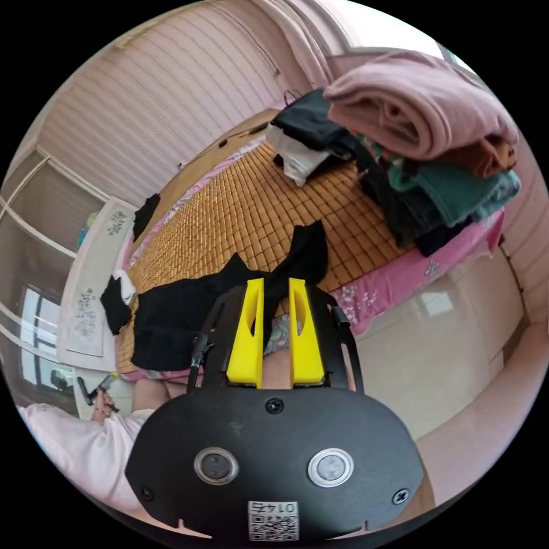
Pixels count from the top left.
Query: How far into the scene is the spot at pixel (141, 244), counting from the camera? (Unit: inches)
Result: 45.0 inches
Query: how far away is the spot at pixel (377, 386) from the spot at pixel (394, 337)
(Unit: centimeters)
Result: 28.0 centimeters
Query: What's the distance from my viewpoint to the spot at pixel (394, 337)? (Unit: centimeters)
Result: 68.7 centimeters
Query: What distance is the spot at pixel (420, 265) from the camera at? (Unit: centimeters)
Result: 25.5 centimeters
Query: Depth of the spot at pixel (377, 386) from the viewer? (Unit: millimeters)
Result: 640 millimeters
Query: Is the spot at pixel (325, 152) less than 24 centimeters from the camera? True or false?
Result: false
